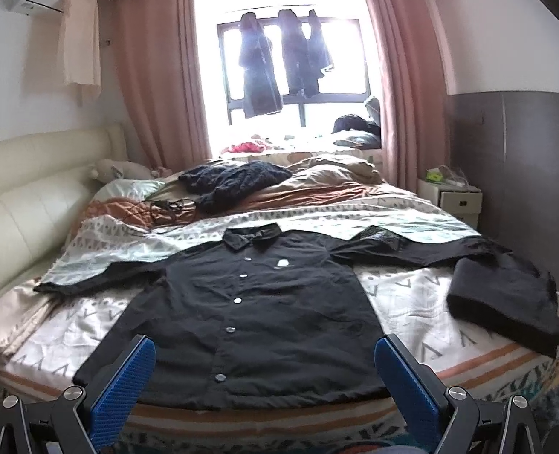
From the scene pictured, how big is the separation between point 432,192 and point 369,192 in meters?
0.699

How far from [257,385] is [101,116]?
2.217 m

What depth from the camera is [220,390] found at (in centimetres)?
28.7

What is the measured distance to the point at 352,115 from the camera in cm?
208.2

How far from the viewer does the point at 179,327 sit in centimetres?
41.9

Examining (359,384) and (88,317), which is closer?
(359,384)

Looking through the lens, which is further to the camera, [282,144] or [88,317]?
[282,144]

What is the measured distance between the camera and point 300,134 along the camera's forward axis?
7.774 feet

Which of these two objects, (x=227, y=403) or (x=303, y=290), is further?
(x=303, y=290)

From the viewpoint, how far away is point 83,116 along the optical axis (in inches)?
55.74

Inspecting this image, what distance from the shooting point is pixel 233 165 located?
1743mm

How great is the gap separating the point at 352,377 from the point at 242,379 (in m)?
0.152

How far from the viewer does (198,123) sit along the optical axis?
68.04 inches

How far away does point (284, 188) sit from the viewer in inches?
50.57

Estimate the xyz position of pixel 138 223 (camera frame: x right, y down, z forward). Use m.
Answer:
(-0.652, -0.034, 1.108)

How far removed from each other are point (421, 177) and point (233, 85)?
2069mm

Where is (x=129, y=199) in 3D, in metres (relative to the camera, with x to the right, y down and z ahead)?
(-0.747, -0.161, 1.176)

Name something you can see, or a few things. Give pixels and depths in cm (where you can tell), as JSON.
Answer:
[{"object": "folded black garment", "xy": [508, 305]}, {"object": "nightstand", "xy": [453, 199], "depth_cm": 148.5}]
